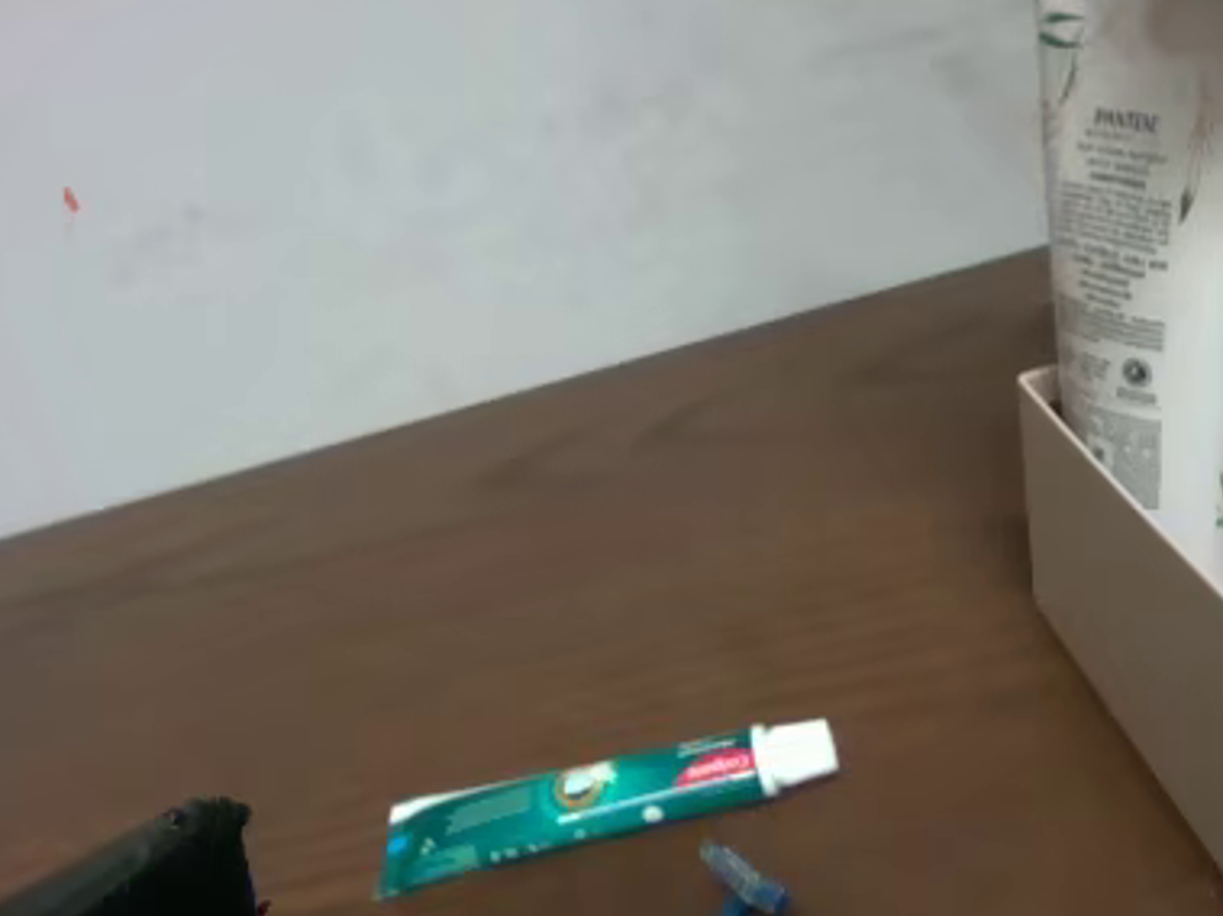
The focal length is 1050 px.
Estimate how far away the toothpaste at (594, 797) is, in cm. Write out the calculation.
Physical size ~ 14.3 cm
Edges: (387, 851), (831, 736)
Size in pixels = sqrt((831 - 387)**2 + (851 - 736)**2) = 459 px
Depth = focal length * physical size / size in pixels = 1050 * 14.3 / 459 = 32.7 cm
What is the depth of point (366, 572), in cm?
48.1
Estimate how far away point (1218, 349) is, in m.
0.254
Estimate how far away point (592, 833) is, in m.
0.314
